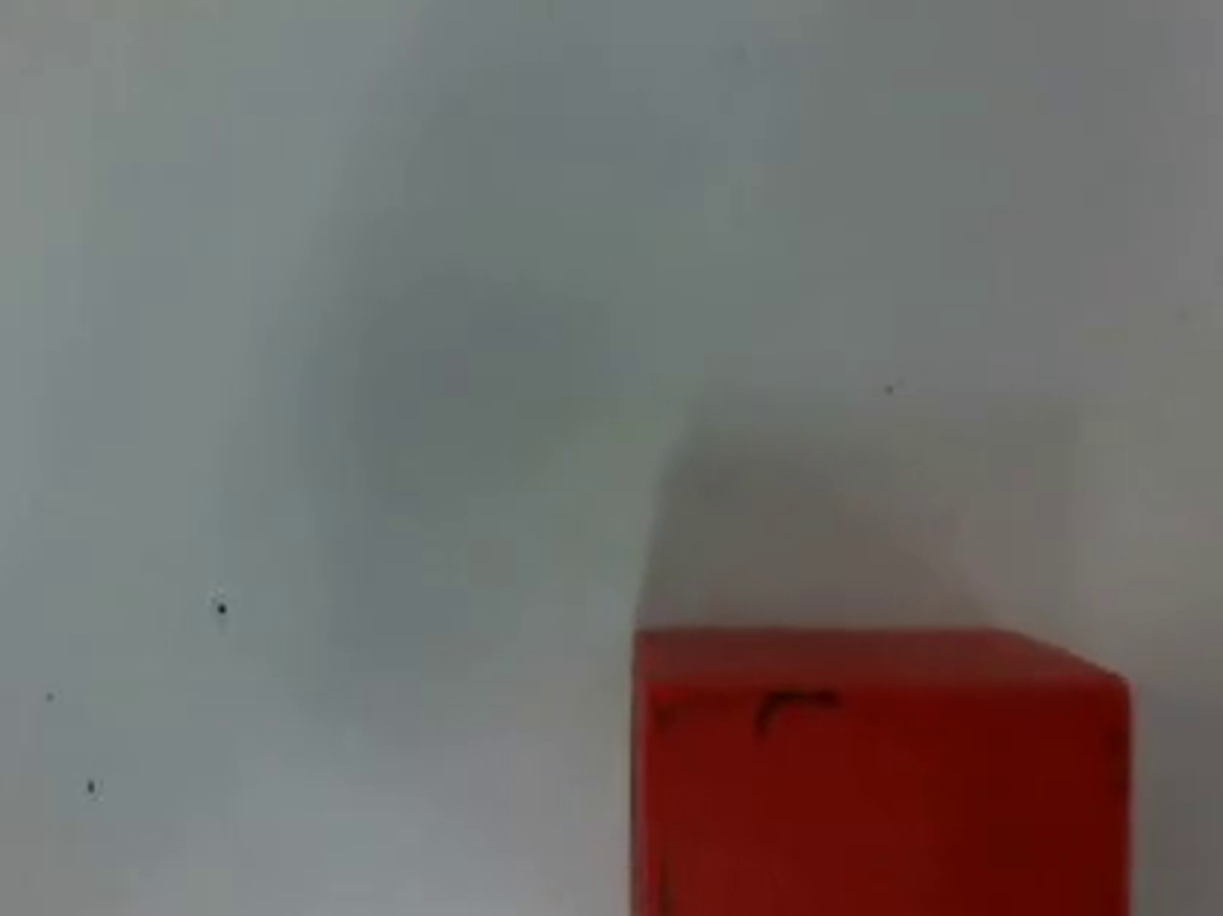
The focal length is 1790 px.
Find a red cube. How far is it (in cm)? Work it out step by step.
Location: (885, 817)
Edge pixels: (635, 885), (1127, 885)
Size in pixels = 1127 − 635 = 492 px
Real size ≈ 5.0 cm
Depth = focal length × real size ÷ size in pixels = 1790 × 5.0 ÷ 492 = 18.2 cm
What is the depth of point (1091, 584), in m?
0.23
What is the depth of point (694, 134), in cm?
23.2
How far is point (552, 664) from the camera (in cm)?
23.7
